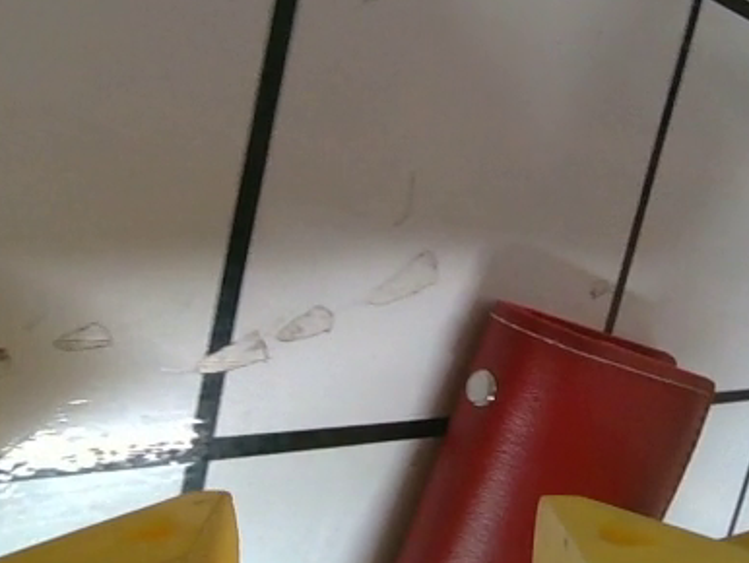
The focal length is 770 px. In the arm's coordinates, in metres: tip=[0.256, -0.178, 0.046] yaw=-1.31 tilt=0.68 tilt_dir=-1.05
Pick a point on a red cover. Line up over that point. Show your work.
Red cover: at (596, 416)
Going straight down, the gripper lands at: (238, 410)
Offset right in the picture ≈ 0.060 m
Offset up in the picture ≈ -0.011 m
Picture right, in the arm's axes = (cos(yaw), sin(yaw)) = (cos(-1.31), sin(-1.31)) = (0.258, -0.966)
Picture up, in the arm's axes = (-sin(yaw), cos(yaw)) = (0.966, 0.258)
Move = offset right · picture right + offset up · picture up = 0.060 · (0.258, -0.966) + (-0.011) · (0.966, 0.258) = (0.005, -0.061) m
Goal = tip + move = (0.256, -0.178) + (0.005, -0.061) = (0.261, -0.239) m
Distance to move = √(0.005² + (-0.061)²) = 0.061 m
Lined up before moving (within 0.02 m)? 0.061 ≥ 0.02, so no
